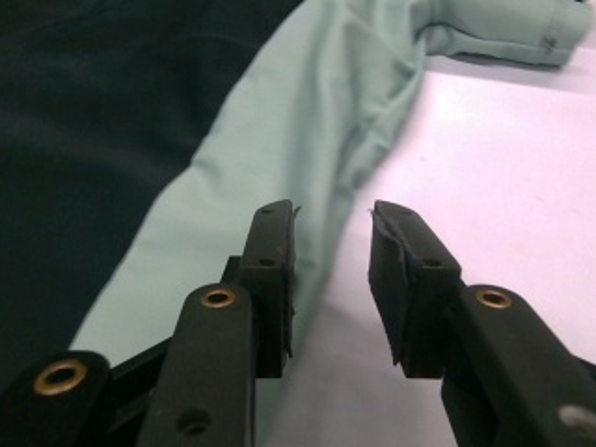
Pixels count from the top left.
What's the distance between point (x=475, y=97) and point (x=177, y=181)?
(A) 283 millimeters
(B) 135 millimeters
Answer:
(B)
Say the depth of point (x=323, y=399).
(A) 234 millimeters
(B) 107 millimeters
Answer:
(B)
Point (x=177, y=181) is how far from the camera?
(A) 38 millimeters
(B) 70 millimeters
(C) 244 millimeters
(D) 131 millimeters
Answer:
(D)
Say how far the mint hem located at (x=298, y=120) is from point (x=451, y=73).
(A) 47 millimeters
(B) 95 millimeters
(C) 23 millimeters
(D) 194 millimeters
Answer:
(B)
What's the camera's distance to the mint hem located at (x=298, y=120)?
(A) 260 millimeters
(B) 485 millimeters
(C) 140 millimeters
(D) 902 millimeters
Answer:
(C)
